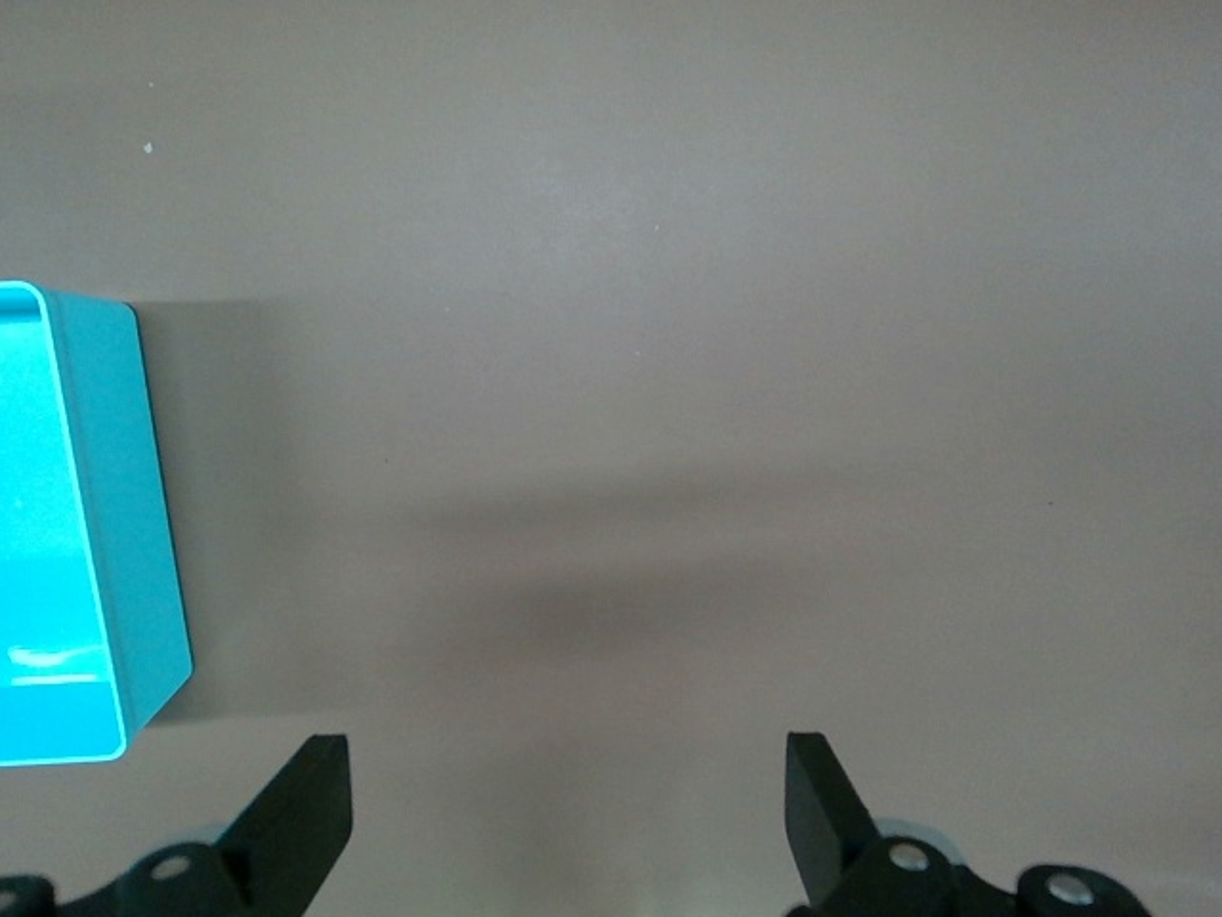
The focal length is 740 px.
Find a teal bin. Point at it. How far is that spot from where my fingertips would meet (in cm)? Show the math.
Where the fingertips would meet: at (570, 746), depth ≈ 16.4 cm
Teal bin: at (121, 629), depth ≈ 50.1 cm
Ahead = object depth − fingertip depth = 50.1 − 16.4 = 33.7 cm
Right of the fingertips ≈ -32.8 cm
Down from the fingertips ≈ 4.9 cm
Distance = √(ahead² + right² + down²) = √(33.7² + (-32.8)² + 4.9²) = 47.3 cm
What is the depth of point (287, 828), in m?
0.122
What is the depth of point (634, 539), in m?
0.577
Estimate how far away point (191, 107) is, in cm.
50.8
